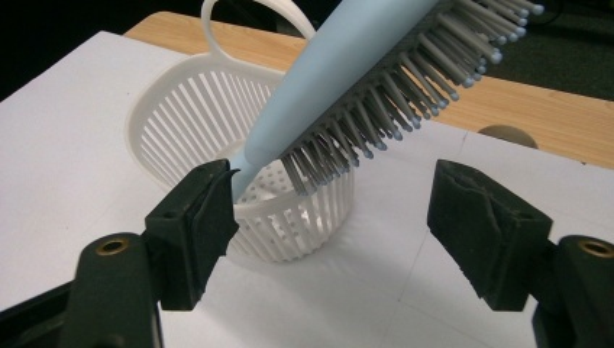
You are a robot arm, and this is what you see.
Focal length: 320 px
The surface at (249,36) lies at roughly 439 mm from the camera.
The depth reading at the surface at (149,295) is 54 mm.
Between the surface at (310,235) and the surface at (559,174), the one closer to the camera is the surface at (310,235).
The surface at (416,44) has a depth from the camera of 80 mm.
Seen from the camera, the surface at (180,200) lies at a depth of 76 mm.
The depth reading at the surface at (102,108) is 356 mm.
